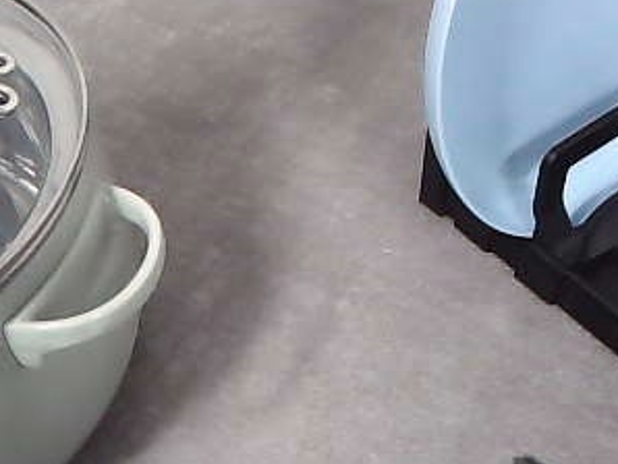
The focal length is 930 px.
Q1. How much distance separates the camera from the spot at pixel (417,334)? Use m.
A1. approximately 0.451 m

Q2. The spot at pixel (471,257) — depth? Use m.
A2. approximately 0.482 m

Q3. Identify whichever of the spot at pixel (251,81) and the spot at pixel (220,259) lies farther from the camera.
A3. the spot at pixel (251,81)

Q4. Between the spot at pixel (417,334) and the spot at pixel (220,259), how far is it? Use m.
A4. approximately 0.109 m

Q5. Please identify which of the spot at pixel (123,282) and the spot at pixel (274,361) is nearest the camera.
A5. the spot at pixel (123,282)

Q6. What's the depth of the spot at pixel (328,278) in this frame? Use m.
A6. approximately 0.474 m

